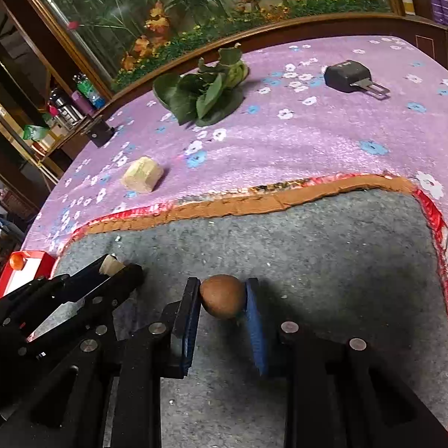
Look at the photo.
Teleop here, how wide is the round brown fruit at pixel column 224, row 292 so I can set the jaws? Approximately 2 centimetres
Could you check which is nearer to the camera, the round brown fruit at pixel column 224, row 292 or the purple flowered cloth? The round brown fruit
What's the length of the vector from the round brown fruit at pixel column 224, row 292 to the purple flowered cloth at pixel column 294, row 126? Approximately 17 centimetres
